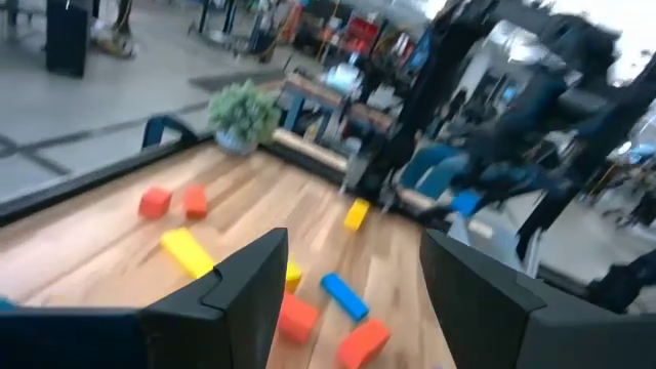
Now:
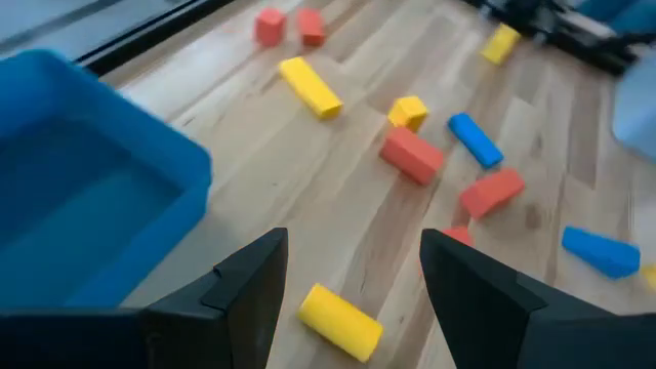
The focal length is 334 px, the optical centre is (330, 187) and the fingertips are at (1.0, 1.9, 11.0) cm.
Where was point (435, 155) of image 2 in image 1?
[311, 314]
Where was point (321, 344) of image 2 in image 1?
out of view
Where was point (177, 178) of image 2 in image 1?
out of view
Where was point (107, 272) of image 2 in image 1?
out of view
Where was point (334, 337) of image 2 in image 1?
out of view
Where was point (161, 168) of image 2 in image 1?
out of view
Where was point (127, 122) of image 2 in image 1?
out of view
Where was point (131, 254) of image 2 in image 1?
out of view
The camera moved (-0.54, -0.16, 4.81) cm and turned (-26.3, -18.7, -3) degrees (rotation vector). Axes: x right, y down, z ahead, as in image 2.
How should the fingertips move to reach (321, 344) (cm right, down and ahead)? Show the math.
Match in image 1: out of view, so can't triangulate
Estimated depth ≈ 25.6 cm
Right of the camera ≈ -0.7 cm
Down from the camera ≈ 12.2 cm
From the fingertips = (right, down, depth) - fingertips = (-0.7, 12.2, 25.6) - (1.0, 1.9, 11.0) = (-1.7, 10.3, 14.6) cm
Between the fingers? no
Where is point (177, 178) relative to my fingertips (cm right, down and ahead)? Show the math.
Match in image 1: out of view, so can't triangulate
Estimated depth ≈ 29.5 cm
Right of the camera = (x - centre x) × depth / focal length = (177 - 330) × 29.5 / 334 = -13.5 cm
Down from the camera = (y - centre y) × depth / focal length = (178 - 187) × 29.5 / 334 = -0.8 cm
From the fingertips = (right, down, depth) - fingertips = (-13.5, -0.8, 29.5) - (1.0, 1.9, 11.0) = (-14.5, -2.7, 18.5) cm
Between the fingers? no
